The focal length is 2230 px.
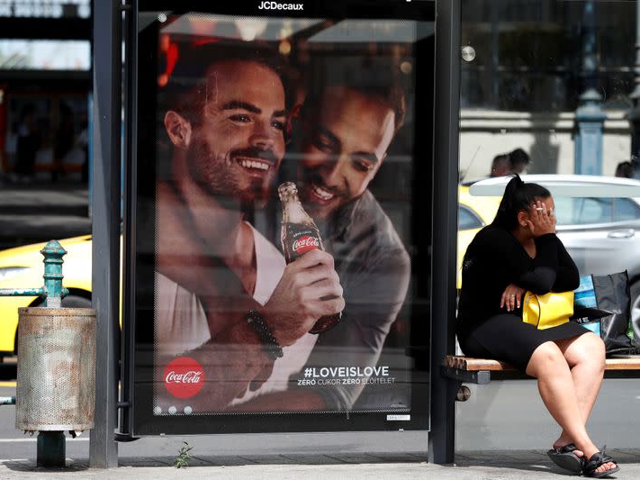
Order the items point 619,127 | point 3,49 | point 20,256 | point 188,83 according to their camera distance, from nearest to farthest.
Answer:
point 188,83, point 619,127, point 20,256, point 3,49

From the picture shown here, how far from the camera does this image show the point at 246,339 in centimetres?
1054

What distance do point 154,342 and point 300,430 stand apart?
83cm

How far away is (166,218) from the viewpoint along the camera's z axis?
10.4 m

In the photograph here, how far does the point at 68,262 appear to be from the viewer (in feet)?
58.3

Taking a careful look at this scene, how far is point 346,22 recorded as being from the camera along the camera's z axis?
1071 centimetres

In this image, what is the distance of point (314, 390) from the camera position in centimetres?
1067

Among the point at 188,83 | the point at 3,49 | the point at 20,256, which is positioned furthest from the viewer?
the point at 3,49

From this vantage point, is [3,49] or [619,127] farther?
[3,49]

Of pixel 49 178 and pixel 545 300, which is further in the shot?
pixel 49 178

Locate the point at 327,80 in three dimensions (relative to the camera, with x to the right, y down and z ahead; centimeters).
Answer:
(3, -76, 1067)

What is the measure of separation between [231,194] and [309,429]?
1.17 m

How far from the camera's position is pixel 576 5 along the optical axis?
39.6 feet

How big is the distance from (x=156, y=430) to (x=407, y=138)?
6.16 feet

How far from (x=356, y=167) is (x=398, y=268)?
21.6 inches

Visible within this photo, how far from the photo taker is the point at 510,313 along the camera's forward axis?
35.0 ft

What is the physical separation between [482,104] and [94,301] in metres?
2.67

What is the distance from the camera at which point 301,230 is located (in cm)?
1063

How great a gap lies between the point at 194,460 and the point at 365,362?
42.0 inches

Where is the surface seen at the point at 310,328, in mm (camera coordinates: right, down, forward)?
(-48, 423, 10692)

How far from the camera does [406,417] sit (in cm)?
1085

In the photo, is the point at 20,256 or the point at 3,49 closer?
the point at 20,256

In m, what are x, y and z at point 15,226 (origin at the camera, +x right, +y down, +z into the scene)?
(-4.37, -0.19, 31.99)
